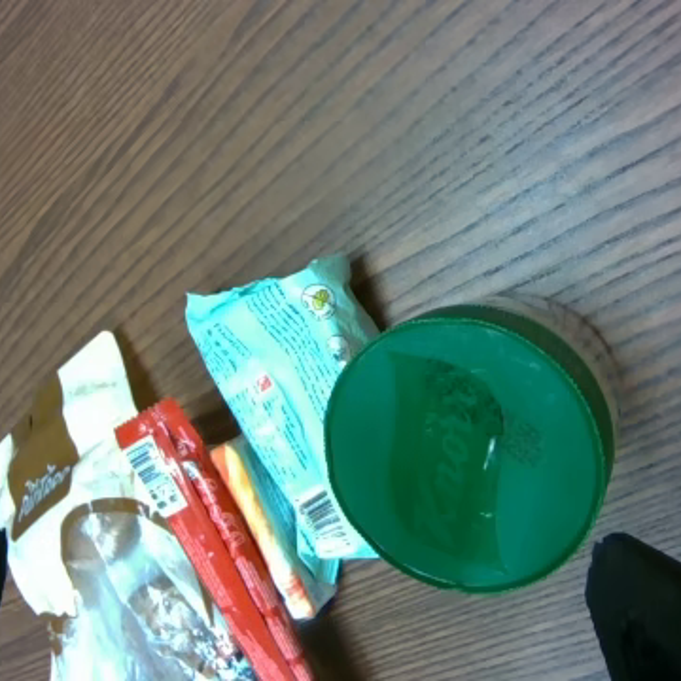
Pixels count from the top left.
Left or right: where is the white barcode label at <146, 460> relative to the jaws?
Left.
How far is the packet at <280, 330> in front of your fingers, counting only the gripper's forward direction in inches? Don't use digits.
Five inches.
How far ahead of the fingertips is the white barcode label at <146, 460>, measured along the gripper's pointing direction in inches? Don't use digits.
Five inches.
